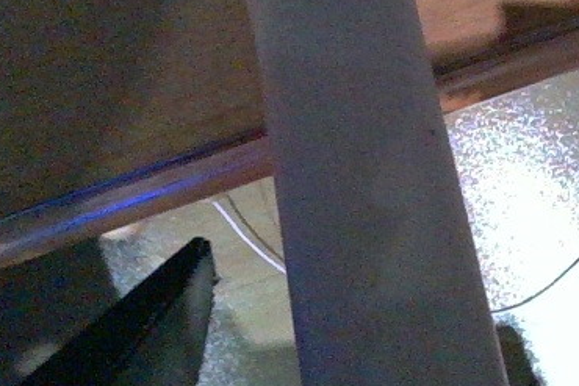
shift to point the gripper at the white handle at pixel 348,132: 1 cm left / 2 cm up.
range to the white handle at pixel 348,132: 9 cm.
